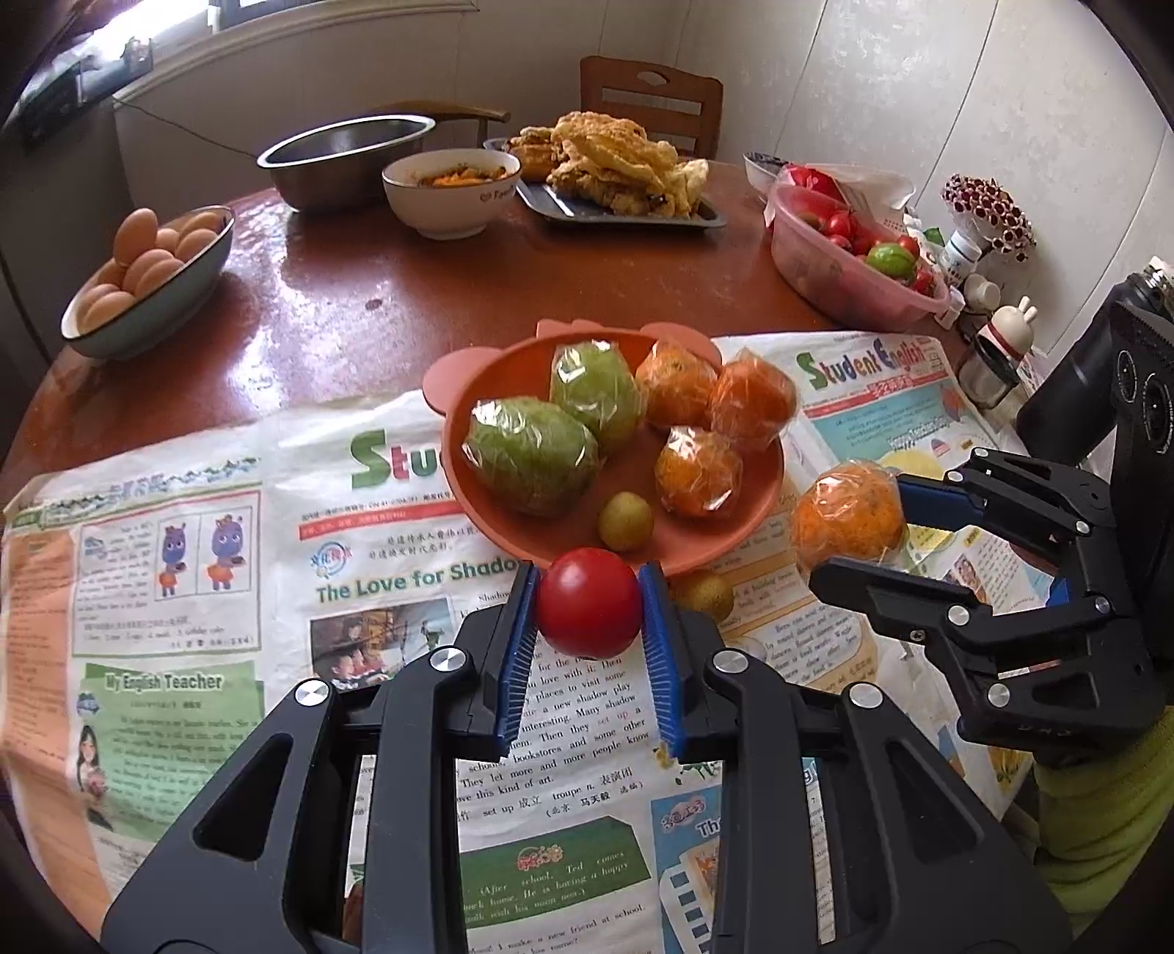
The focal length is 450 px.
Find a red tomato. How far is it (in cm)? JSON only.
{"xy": [588, 607], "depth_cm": 10.4}
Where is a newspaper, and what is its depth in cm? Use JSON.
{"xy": [238, 591], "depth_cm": 14.4}
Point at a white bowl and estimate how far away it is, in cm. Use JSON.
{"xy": [438, 213], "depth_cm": 28.1}
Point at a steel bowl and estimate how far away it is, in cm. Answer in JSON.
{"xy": [332, 166], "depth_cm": 27.2}
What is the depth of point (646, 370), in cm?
20.7
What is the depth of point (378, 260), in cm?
29.1
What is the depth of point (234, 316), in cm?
23.9
